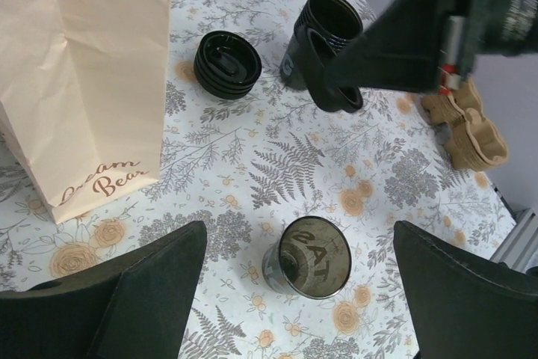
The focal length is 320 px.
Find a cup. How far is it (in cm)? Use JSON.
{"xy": [307, 261], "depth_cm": 42.1}
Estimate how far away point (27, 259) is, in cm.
30.6
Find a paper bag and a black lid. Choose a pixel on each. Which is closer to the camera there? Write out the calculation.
Paper bag: pixel (78, 50), depth ≈ 19.2 cm
Black lid: pixel (228, 66), depth ≈ 46.1 cm
Depths: 19.2 < 46.1
Closer: paper bag
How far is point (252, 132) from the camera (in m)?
0.479
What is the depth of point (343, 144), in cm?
55.5
